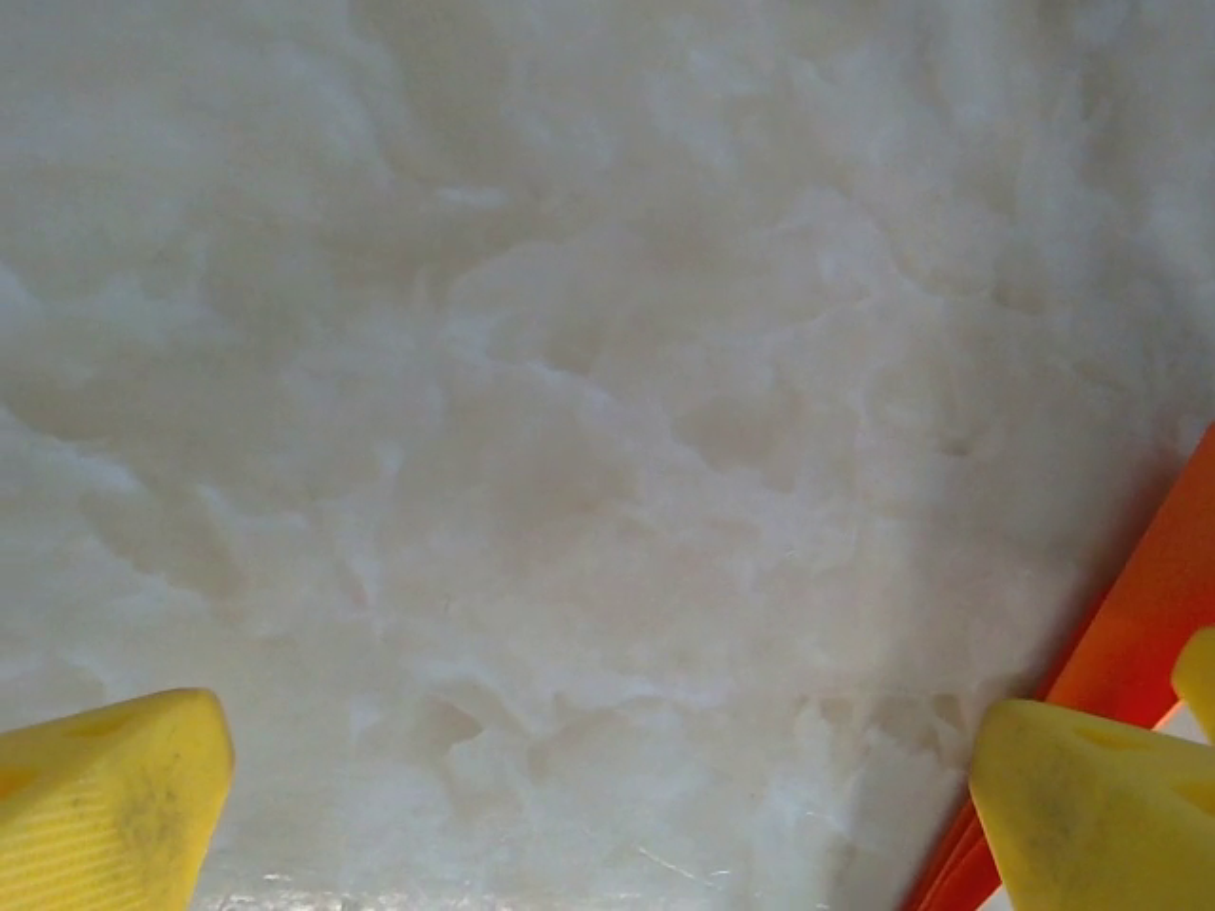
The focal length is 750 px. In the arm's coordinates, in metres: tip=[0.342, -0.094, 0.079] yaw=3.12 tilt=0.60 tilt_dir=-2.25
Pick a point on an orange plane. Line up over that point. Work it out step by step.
Orange plane: at (1140, 646)
Spot straight below the gripper: (477, 629)
Gap right in the picture ≈ 0.178 m
Gap up in the picture ≈ -0.014 m
Picture right, in the arm's axes = (cos(yaw), sin(yaw)) = (cos(3.12), sin(3.12)) = (-1.000, 0.022)
Picture up, in the arm's axes = (-sin(yaw), cos(yaw)) = (-0.022, -1.000)
Move = gap right · picture right + gap up · picture up = 0.178 · (-1.000, 0.022) + (-0.014) · (-0.022, -1.000) = (-0.178, 0.018) m
Target = tip + move = (0.342, -0.094) + (-0.178, 0.018) = (0.164, -0.076) m
Length of the move = √((-0.178)² + 0.018²) = 0.179 m
Lined up before the move (within 0.02 m)? 0.179 ≥ 0.02, so no
